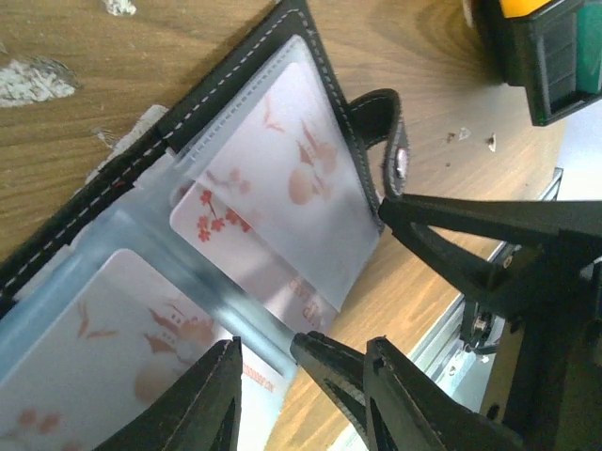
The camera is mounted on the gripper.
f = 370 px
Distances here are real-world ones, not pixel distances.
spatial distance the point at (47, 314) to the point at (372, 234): 11.6cm.
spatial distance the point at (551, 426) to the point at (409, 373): 6.5cm.
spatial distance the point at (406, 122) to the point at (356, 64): 4.9cm.
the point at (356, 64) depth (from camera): 13.1cm.
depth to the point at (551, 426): 10.3cm.
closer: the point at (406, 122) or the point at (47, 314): The point at (47, 314).
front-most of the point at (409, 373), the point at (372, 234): The point at (409, 373).
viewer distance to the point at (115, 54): 7.3cm.
